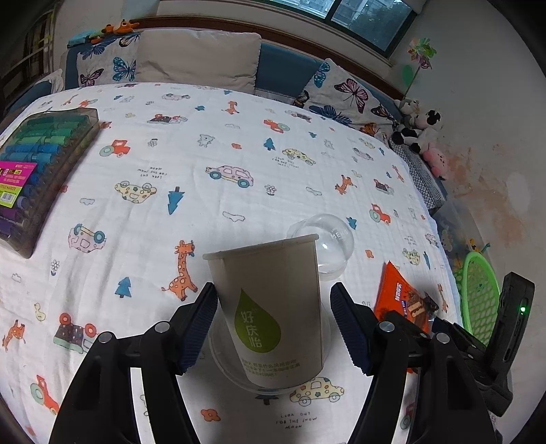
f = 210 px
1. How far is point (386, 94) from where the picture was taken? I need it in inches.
The camera is 44.7 inches from point (386, 94).
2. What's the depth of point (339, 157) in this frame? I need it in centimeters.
Looks like 33.0 centimeters.
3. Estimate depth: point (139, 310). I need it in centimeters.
12.9 centimeters.
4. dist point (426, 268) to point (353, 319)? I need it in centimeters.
Close to 28.5 centimeters.
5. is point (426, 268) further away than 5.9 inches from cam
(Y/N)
Y.
